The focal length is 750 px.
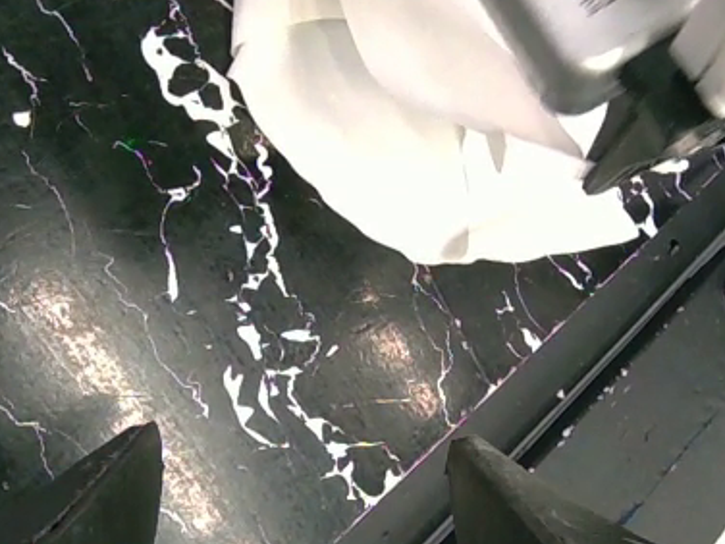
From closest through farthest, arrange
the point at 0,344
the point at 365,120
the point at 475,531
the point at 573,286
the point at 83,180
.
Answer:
the point at 475,531
the point at 0,344
the point at 83,180
the point at 365,120
the point at 573,286

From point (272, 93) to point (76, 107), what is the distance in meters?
0.076

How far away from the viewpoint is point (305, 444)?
293 millimetres

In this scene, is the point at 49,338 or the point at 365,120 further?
the point at 365,120

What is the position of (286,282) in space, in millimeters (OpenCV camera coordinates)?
(-30, 4, 296)

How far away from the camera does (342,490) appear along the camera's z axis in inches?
11.77

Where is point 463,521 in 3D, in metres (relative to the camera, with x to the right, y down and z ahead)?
(0.019, 0.046, 0.136)

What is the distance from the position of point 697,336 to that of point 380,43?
0.246 metres

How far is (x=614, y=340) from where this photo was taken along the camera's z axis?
0.407 m

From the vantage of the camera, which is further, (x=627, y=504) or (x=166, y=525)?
(x=627, y=504)

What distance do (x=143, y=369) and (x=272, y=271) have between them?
0.208 ft

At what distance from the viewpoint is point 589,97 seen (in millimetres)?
133

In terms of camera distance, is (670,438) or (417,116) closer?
(417,116)

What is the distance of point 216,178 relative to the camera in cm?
28.6

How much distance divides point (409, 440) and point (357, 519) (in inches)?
1.60

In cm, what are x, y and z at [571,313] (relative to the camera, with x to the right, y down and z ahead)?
(10.3, 2.1, 37.6)

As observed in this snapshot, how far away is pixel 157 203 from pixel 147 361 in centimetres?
5.7

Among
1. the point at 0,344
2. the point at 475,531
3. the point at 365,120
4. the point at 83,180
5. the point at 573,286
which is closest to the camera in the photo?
the point at 475,531

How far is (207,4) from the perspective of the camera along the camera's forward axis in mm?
291

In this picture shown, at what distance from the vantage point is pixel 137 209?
0.881 feet

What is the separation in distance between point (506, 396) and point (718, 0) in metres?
0.262

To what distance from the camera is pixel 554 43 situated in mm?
128

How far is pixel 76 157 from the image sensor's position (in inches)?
10.20
